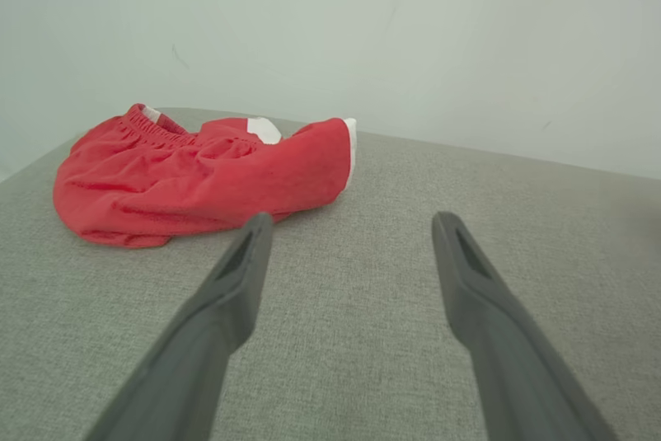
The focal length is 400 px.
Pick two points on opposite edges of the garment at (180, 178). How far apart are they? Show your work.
True size ~ 22.0 cm
Edge pixels: (59, 170), (342, 190)
Size in the image = sqrt((342 - 59)**2 + (190 - 170)**2) = 284 px
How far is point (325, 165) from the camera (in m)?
0.282
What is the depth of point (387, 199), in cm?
33.7
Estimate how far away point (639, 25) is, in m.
0.549
